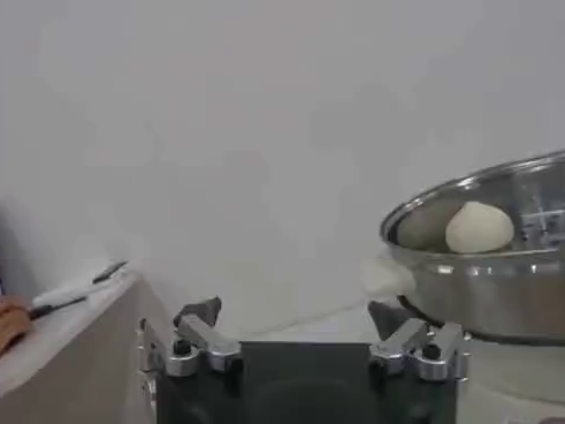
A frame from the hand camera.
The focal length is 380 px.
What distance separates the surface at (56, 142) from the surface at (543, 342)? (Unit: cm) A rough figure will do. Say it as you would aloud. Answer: eighty-one centimetres
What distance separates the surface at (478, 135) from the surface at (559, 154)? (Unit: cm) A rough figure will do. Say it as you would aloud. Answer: twenty-two centimetres
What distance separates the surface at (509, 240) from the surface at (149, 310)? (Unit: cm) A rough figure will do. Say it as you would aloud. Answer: sixty-seven centimetres
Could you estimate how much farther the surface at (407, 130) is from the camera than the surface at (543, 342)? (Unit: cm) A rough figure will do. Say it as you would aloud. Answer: forty centimetres
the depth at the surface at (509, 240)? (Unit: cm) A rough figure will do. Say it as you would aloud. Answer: forty-four centimetres
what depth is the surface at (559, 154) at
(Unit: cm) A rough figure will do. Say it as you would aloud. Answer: forty-five centimetres
